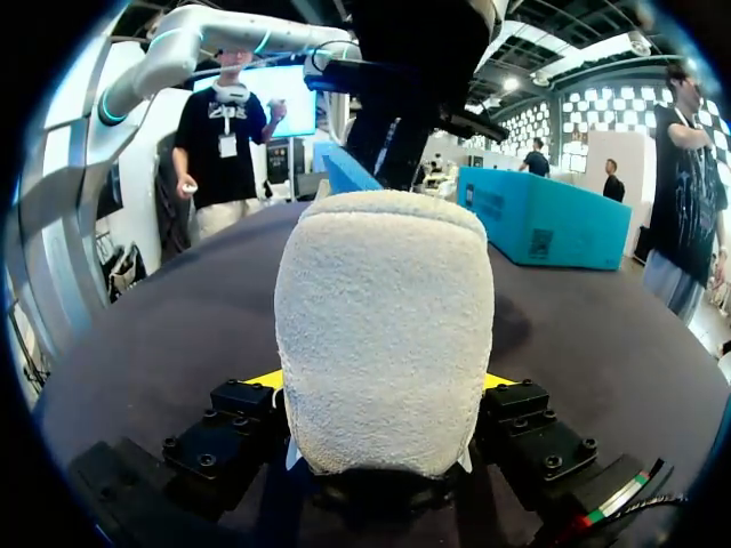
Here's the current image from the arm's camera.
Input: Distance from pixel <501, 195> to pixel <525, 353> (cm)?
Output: 29.9
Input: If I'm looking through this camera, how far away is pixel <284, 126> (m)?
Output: 1.448
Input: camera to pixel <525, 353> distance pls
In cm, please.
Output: 16.8
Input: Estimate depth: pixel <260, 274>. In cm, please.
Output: 29.4
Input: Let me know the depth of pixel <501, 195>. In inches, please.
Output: 14.3
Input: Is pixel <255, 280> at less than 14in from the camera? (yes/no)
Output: Yes
